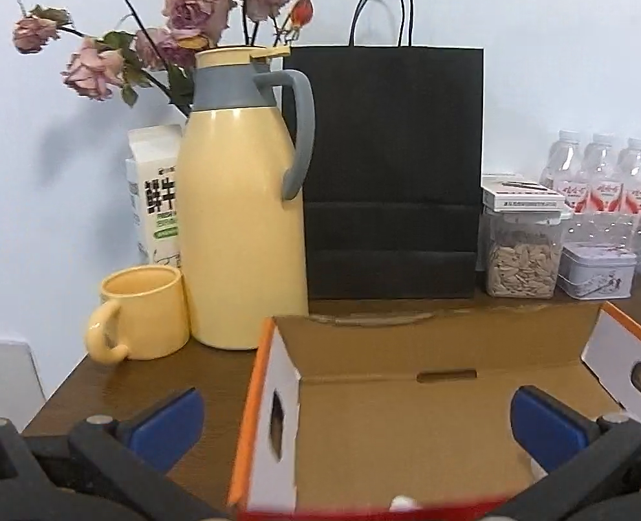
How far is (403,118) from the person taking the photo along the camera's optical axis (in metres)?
0.577

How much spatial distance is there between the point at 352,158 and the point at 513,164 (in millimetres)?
269

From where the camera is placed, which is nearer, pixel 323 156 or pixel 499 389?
pixel 499 389

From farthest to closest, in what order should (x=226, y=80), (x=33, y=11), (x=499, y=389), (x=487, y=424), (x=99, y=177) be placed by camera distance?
(x=99, y=177) > (x=33, y=11) > (x=226, y=80) > (x=499, y=389) > (x=487, y=424)

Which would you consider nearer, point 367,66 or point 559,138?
point 367,66

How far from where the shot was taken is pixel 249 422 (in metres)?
0.276

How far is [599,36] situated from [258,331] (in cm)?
66.6

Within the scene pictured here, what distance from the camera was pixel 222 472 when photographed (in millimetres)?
331

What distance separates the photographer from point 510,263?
1.979ft

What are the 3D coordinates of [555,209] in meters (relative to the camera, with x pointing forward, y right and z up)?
(0.551, 0.291, 0.065)

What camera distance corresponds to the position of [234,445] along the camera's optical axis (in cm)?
36.1

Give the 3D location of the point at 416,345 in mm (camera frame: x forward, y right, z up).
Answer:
(433, 87, -78)

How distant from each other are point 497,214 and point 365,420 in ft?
1.070

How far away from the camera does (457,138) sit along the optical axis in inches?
22.46

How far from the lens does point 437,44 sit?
64.1cm

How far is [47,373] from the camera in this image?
865 millimetres

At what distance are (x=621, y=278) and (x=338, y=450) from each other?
49.2 cm

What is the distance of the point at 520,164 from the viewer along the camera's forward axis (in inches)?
27.01

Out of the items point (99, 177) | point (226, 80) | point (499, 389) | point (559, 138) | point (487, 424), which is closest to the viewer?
point (487, 424)

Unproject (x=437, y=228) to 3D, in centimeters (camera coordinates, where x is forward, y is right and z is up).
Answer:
(60.8, 15.0, 4.2)

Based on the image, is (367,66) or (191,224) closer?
(191,224)

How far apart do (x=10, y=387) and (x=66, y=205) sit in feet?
1.508

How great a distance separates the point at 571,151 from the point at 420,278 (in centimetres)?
31.5
